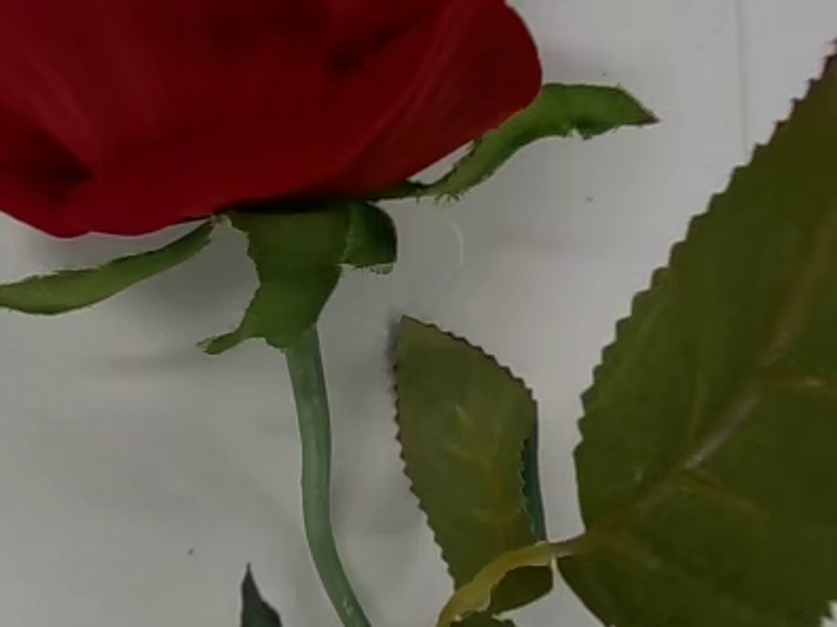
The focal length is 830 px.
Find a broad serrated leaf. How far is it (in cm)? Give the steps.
Position in the image: (466, 433)
Opposite edges: (403, 452), (530, 450)
Size in pixels = sqrt((530 - 403)^2 + (452 - 450)^2) = 127 px
Actual size ≈ 2.2 cm
Depth = focal length * actual size / size in pixels = 830 * 2.2 / 127 = 14.4 cm
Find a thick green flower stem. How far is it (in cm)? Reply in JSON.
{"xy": [307, 364], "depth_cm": 14.4}
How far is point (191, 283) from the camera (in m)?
0.14
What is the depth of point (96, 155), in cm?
9.4
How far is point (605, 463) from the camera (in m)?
0.10
